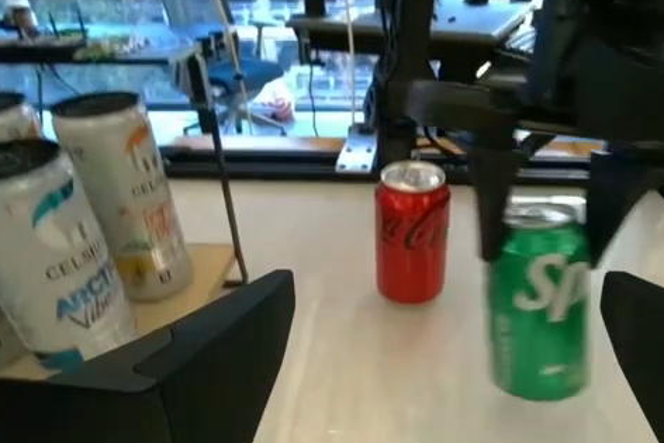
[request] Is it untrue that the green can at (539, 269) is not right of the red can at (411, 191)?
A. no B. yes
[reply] B
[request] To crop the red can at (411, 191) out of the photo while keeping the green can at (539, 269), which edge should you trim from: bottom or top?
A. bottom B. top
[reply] B
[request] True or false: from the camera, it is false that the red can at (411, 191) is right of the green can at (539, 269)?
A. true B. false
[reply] A
